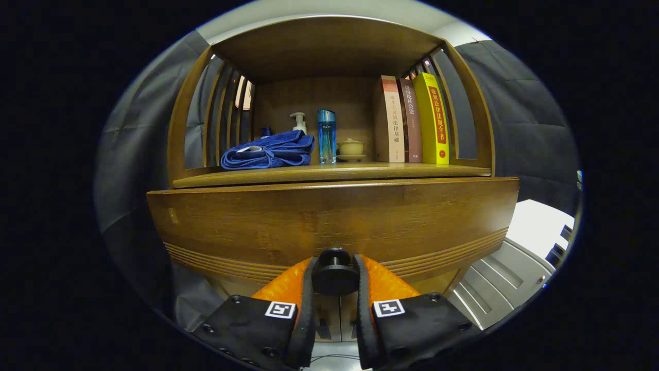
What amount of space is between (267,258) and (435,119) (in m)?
0.444

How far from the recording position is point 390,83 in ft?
1.125

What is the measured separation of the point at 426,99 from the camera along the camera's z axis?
309 millimetres

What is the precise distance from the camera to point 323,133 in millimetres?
489

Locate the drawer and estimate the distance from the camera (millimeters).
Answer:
(329, 221), 175 millimeters

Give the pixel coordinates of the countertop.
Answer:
(329, 172)

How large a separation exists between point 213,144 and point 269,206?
311mm

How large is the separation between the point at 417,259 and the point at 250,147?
35.9 centimetres

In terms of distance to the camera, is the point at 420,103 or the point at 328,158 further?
the point at 328,158

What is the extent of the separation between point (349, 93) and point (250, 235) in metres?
0.599

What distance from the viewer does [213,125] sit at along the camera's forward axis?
30.5 cm

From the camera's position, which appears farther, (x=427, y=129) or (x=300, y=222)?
(x=427, y=129)

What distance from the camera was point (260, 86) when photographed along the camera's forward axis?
19.09 inches

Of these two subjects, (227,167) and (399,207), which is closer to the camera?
(399,207)

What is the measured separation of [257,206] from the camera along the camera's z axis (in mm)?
170

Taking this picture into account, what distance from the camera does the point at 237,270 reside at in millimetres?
180

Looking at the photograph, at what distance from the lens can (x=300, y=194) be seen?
0.556 feet

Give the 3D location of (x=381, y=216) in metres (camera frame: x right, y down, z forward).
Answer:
(0.051, 0.029, 0.175)

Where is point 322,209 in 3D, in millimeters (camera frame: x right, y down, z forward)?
(-12, 20, 172)
